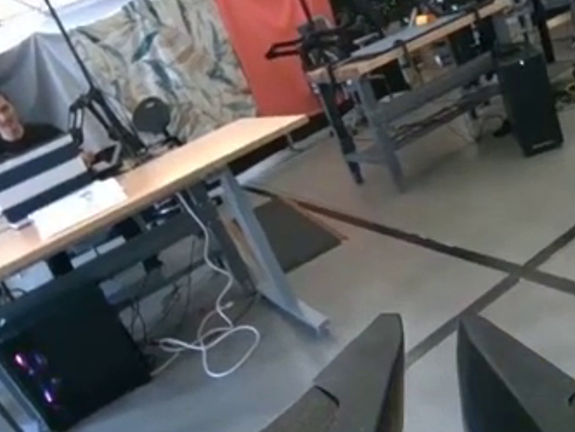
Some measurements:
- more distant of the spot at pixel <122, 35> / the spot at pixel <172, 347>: spot at pixel <122, 35>
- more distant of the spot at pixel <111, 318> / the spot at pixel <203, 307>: spot at pixel <203, 307>
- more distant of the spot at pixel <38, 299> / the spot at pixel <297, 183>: spot at pixel <297, 183>
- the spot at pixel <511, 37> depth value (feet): 13.4
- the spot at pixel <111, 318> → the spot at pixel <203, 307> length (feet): 2.1
